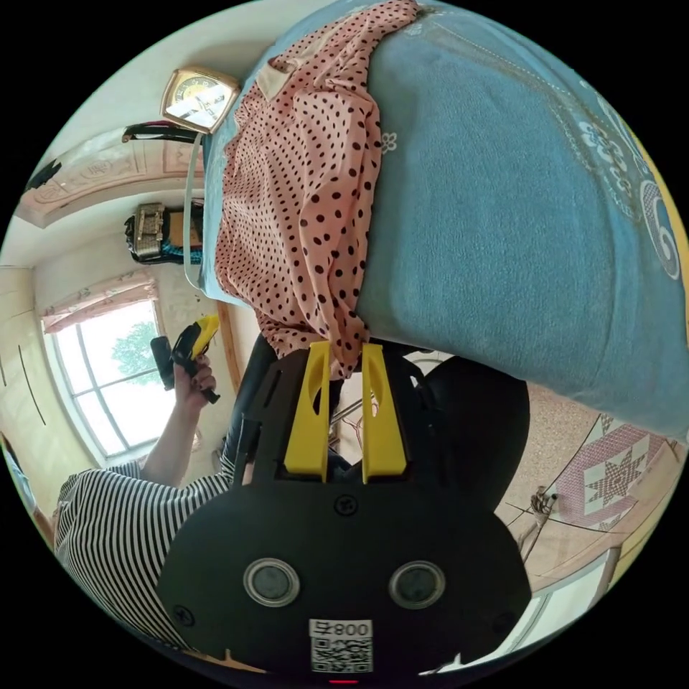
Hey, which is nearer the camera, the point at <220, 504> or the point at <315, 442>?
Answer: The point at <220, 504>.
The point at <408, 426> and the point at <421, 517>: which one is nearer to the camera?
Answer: The point at <421, 517>.
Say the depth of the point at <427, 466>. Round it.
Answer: 6 cm.
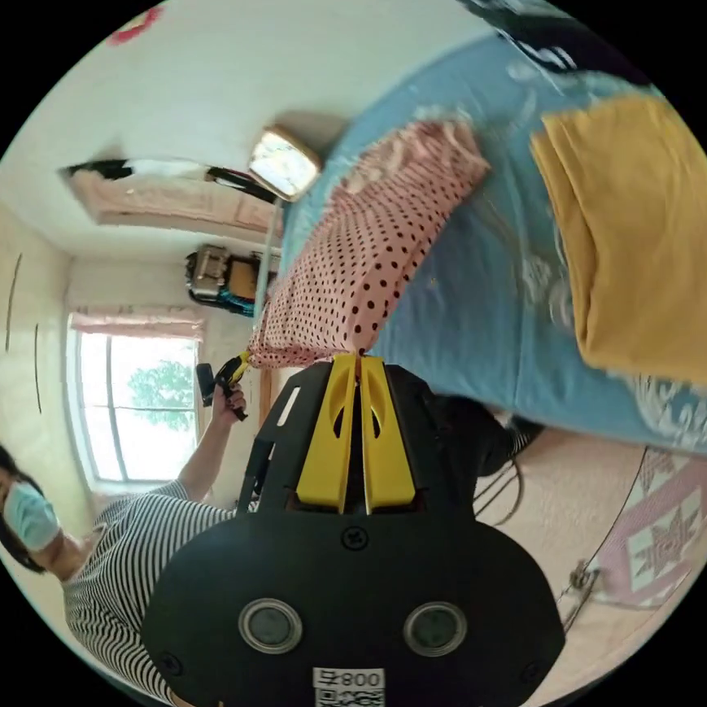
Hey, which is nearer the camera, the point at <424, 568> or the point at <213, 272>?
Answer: The point at <424, 568>.
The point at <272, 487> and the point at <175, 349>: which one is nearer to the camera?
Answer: The point at <272, 487>.
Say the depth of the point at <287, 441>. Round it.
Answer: 7 cm.
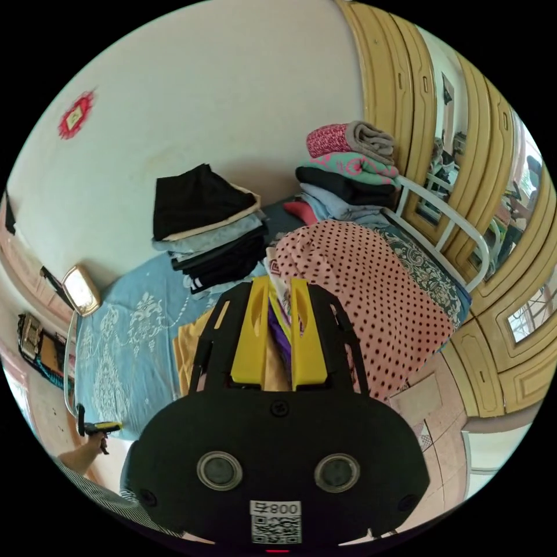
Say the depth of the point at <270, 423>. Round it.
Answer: 4 cm.
